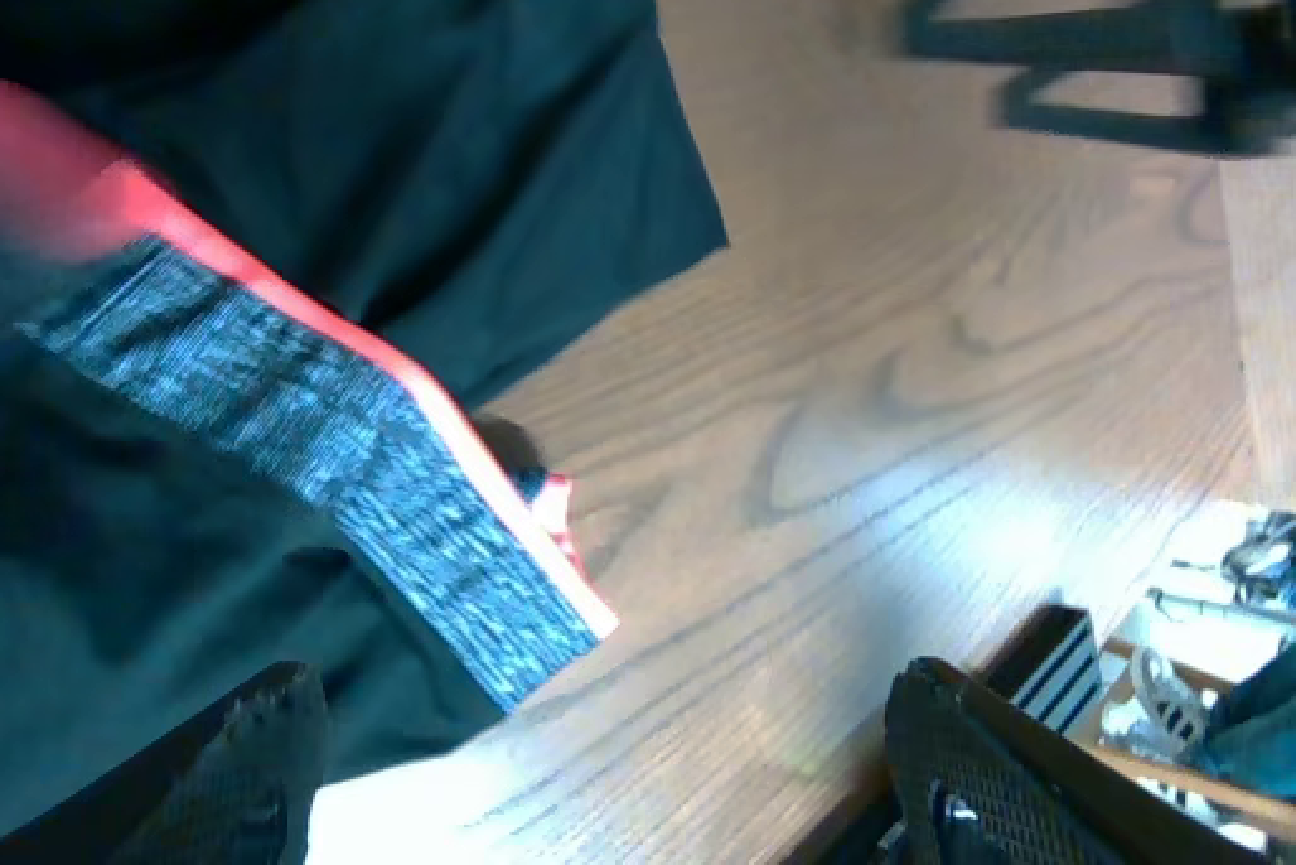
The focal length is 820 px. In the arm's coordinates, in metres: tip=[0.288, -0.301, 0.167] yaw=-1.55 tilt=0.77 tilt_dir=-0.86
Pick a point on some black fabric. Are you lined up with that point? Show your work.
Black fabric: at (407, 112)
Spot straight below the gripper: (289, 551)
Gap right in the image ≈ 0.035 m
Gap up in the image ≈ 0.118 m
Image right, in the arm's axes = (cos(yaw), sin(yaw)) = (cos(-1.55), sin(-1.55)) = (0.021, -1.000)
Image up, in the arm's axes = (-sin(yaw), cos(yaw)) = (1.000, 0.021)
Move = gap right × image right + gap up × image up = 0.035 × (0.021, -1.000) + 0.118 × (1.000, 0.021) = (0.119, -0.033) m
Target = tip + move = (0.288, -0.301) + (0.119, -0.033) = (0.407, -0.334) m
Length of the move = √(0.119² + (-0.033)²) = 0.123 m
Lined up (within 0.02 m)? 0.123 ≥ 0.02, so no
